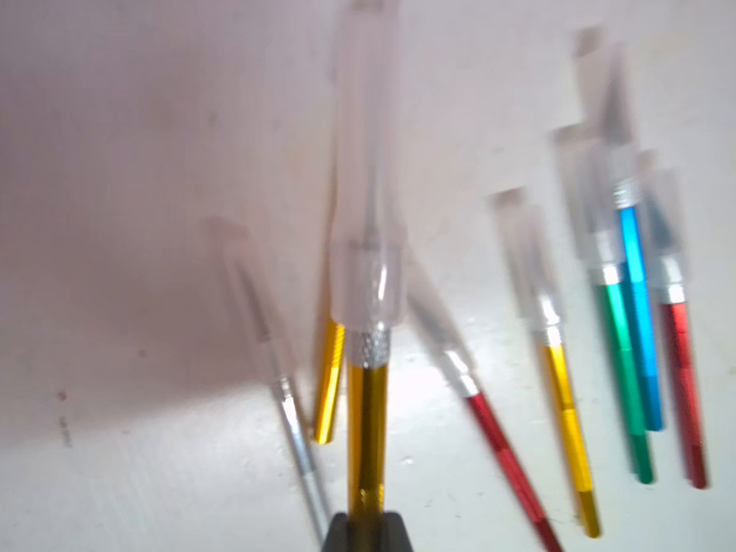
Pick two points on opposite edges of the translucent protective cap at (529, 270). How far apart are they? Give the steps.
True span ~ 5.0 cm
Edge pixels: (513, 189), (542, 332)
Apparent span = sqrt((542 - 513)**2 + (332 - 189)**2) = 146 px
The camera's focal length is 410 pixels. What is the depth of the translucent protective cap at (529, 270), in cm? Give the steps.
Distance = focal length * true span / apparent span = 410 * 5.0 / 146 = 14.0 cm
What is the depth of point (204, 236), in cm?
11.8
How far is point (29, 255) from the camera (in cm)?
11.0
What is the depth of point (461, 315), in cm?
14.3
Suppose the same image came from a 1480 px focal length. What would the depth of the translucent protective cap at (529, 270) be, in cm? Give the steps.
Distance = focal length * true span / apparent span = 1480 * 5.0 / 146 = 50.7 cm
